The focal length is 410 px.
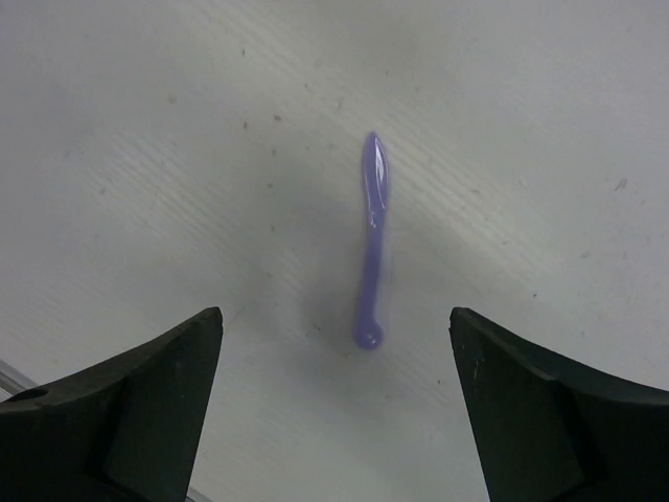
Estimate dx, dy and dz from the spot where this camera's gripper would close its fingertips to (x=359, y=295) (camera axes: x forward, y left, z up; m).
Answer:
(0.057, -0.012, 0.003)

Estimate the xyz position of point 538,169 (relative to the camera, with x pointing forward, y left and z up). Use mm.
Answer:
(197, -96, 41)

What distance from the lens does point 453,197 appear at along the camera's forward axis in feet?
0.653

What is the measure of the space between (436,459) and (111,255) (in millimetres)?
200

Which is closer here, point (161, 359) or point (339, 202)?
point (161, 359)

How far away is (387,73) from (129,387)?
6.57 inches

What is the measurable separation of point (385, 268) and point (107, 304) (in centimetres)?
14.1

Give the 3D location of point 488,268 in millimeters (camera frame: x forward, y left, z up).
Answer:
(205, -74, -7)

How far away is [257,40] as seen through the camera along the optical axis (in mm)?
187

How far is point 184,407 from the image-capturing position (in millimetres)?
112

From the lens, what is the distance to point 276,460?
0.220 metres

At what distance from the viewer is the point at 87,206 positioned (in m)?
0.198

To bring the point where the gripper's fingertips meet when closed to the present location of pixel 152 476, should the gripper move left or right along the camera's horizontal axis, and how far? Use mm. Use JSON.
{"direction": "left", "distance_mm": 41}

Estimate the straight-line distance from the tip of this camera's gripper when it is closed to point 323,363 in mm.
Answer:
71

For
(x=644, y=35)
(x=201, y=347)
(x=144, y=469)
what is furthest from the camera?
(x=644, y=35)

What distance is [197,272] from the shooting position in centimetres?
20.4

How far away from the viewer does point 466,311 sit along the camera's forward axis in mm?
137

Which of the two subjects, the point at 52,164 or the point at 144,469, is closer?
the point at 144,469

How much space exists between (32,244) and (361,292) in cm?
16.4

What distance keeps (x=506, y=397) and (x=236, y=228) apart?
0.473 feet

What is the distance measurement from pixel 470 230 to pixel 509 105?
0.061m

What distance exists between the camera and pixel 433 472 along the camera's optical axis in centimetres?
22.2

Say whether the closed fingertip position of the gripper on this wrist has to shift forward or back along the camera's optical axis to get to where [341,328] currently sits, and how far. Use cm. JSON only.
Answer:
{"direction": "forward", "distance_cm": 6.0}

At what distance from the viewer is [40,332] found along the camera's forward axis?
0.208 metres

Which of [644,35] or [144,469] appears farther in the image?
[644,35]

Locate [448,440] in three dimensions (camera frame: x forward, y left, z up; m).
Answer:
(0.219, -0.059, -0.100)

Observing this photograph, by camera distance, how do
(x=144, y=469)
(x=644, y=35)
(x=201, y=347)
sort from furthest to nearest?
(x=644, y=35) > (x=201, y=347) > (x=144, y=469)
